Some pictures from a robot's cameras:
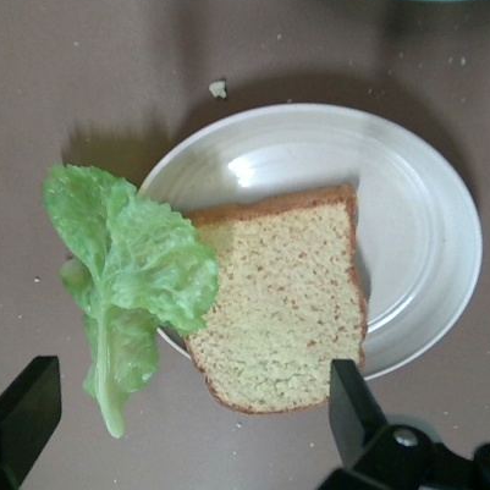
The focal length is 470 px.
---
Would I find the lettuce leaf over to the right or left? Left
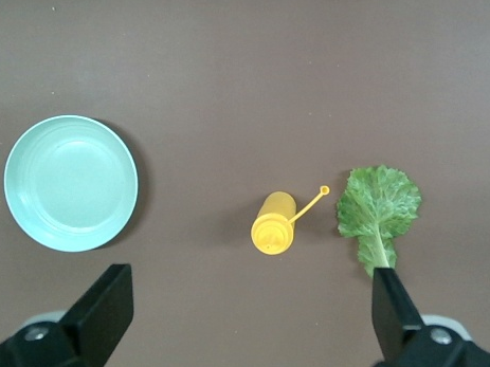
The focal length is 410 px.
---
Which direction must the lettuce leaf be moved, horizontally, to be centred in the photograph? Left
